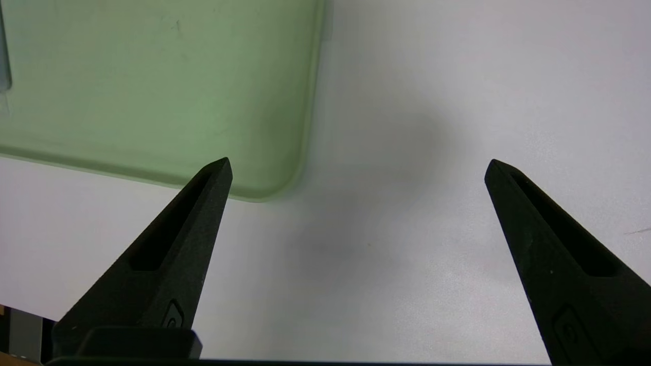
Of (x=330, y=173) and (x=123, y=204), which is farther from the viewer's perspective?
(x=123, y=204)

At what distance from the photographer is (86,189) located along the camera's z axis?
271 mm

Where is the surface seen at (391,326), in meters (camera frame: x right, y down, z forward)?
(0.044, 0.095, 0.220)

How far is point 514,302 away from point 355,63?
17.6 centimetres

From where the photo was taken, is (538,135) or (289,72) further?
(289,72)

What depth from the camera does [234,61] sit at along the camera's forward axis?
8.98 inches

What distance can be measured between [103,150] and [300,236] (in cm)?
17.2

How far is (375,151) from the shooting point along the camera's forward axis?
21.2cm

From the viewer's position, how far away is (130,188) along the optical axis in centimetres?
26.0

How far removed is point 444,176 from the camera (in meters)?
0.203

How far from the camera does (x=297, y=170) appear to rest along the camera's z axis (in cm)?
22.4

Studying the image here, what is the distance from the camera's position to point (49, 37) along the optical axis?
265 mm

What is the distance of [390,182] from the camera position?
21.1 cm

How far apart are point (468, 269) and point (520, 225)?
4.85 inches

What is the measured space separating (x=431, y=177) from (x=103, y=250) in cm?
26.4

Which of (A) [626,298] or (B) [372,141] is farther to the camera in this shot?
(B) [372,141]

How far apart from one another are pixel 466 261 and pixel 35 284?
360mm

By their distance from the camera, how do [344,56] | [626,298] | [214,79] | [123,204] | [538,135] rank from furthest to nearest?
[123,204]
[214,79]
[344,56]
[538,135]
[626,298]

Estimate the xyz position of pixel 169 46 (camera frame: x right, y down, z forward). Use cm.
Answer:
(-11.2, -9.8, 23.9)

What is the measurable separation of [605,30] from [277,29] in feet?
0.616

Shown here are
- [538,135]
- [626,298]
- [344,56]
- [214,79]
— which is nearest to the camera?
[626,298]

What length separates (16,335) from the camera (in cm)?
44.3

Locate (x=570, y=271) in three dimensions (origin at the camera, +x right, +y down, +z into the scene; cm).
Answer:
(5.3, 1.9, 7.1)
